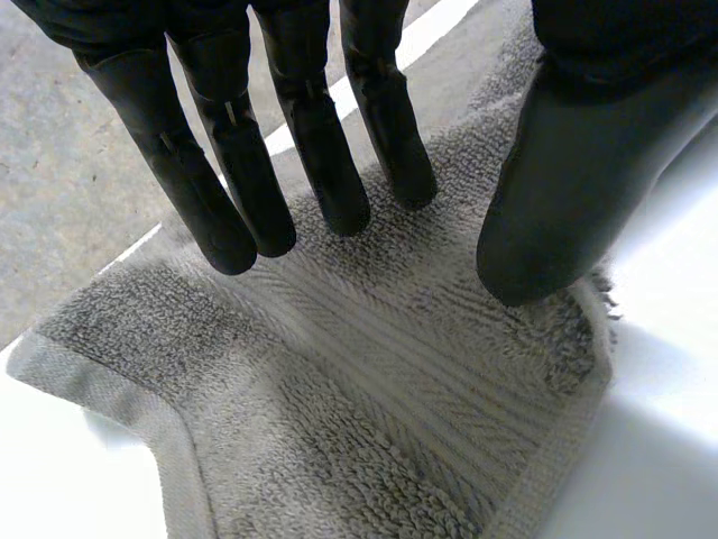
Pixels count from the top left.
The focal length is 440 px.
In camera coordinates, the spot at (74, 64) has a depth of 563 millimeters.
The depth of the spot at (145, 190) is 635 millimeters.
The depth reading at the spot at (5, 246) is 569 millimeters.
